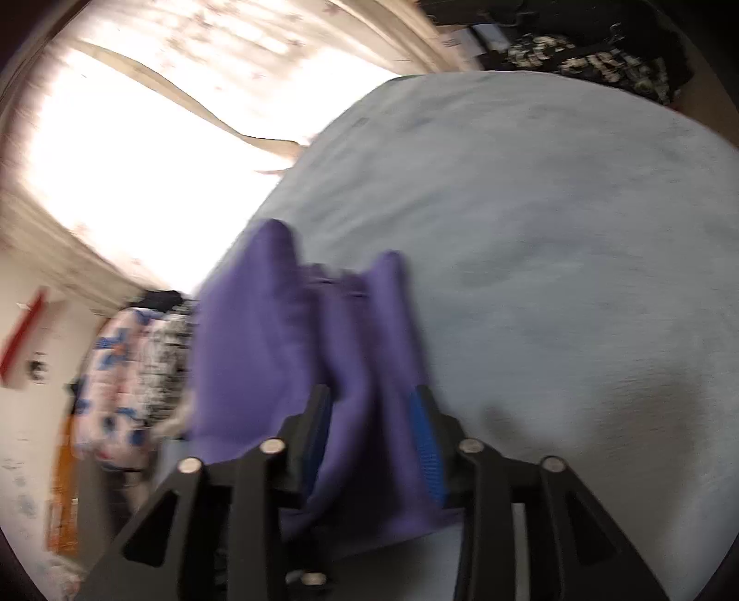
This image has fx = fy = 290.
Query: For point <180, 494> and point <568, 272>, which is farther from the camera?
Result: Point <568, 272>
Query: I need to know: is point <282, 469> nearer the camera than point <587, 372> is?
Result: Yes
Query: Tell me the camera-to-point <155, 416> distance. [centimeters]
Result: 50.3 cm
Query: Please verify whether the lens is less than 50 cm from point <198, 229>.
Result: No
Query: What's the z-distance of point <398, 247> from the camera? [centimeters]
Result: 29.3 cm
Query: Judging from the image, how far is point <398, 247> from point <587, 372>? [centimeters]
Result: 22.2 cm
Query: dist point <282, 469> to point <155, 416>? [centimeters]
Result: 68.3 cm
